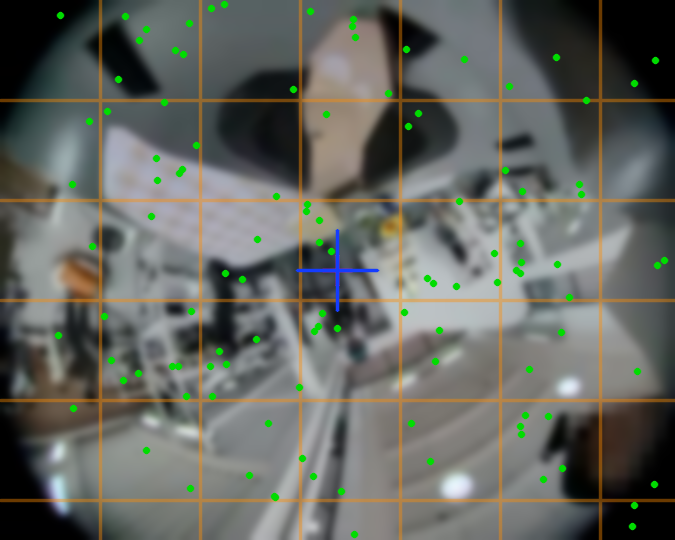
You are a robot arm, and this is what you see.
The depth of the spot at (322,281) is one hundred fifty-seven centimetres.
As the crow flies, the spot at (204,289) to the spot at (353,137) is one hundred ninety-five centimetres.
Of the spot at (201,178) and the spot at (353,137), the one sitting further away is the spot at (353,137).
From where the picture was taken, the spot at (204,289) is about one hundred forty-seven centimetres away.
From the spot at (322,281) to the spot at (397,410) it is six hundred ten centimetres.
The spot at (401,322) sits three hundred eleven centimetres from the camera.
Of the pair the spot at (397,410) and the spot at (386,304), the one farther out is the spot at (397,410).
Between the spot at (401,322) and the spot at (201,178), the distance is three hundred fifty-six centimetres.
